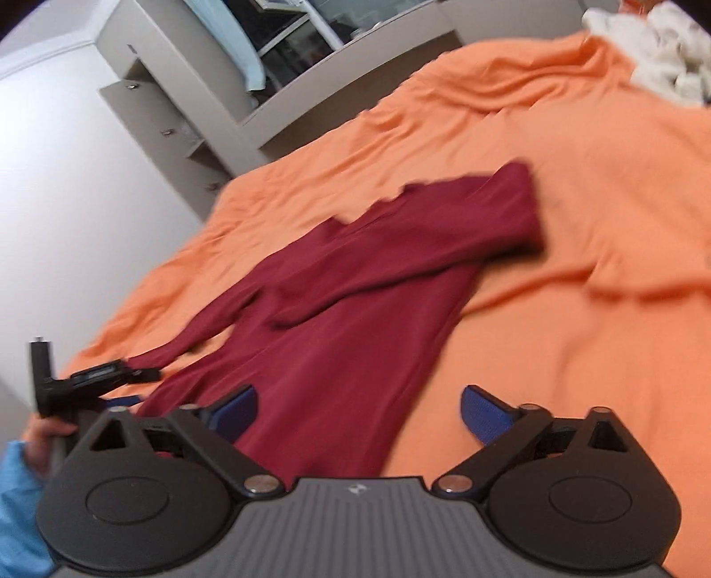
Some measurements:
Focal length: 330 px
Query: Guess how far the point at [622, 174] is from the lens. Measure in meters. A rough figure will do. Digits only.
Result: 0.22
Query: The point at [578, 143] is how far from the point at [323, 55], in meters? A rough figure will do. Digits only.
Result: 2.38
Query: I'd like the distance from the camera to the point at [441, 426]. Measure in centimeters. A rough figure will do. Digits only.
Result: 16
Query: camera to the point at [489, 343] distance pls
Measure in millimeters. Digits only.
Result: 194
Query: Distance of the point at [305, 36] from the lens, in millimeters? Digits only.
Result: 1774
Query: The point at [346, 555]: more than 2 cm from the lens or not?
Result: yes
